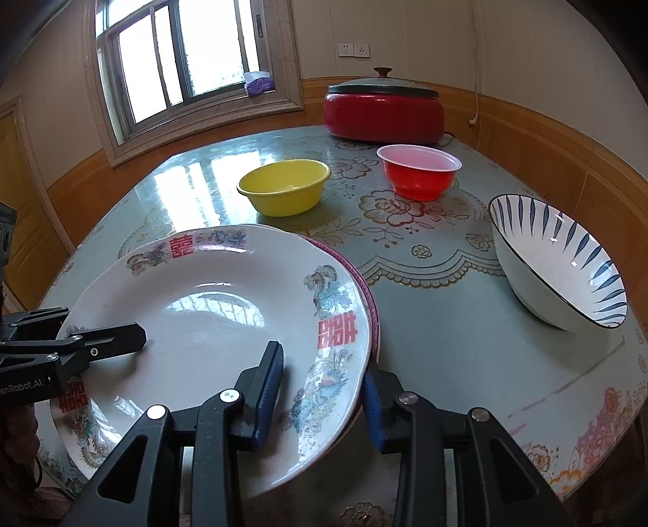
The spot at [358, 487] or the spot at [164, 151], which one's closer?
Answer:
the spot at [358, 487]
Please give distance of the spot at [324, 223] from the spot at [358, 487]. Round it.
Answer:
approx. 25 cm
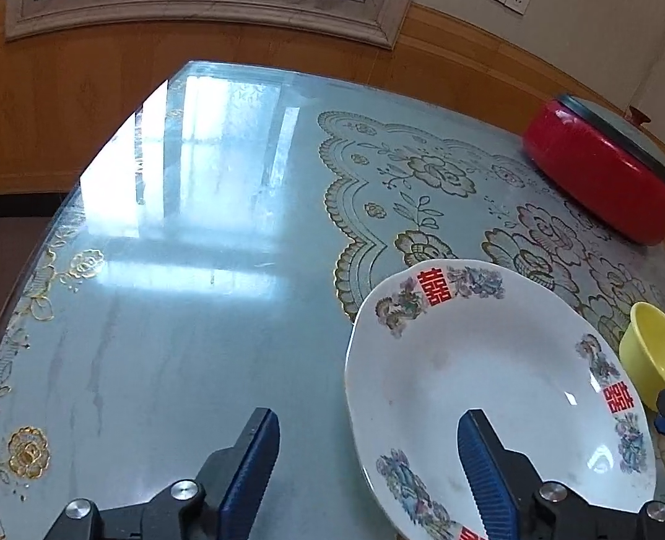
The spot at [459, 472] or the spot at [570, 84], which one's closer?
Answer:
the spot at [459, 472]
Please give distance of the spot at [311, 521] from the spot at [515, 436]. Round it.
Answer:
approx. 12 cm
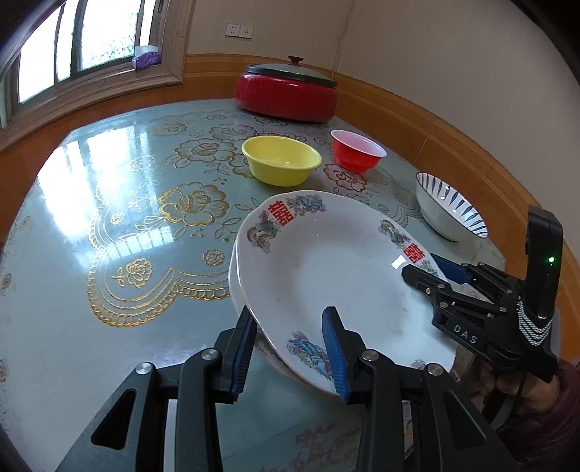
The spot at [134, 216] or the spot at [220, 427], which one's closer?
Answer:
the spot at [220, 427]
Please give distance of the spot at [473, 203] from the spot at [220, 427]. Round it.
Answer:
approx. 138 cm
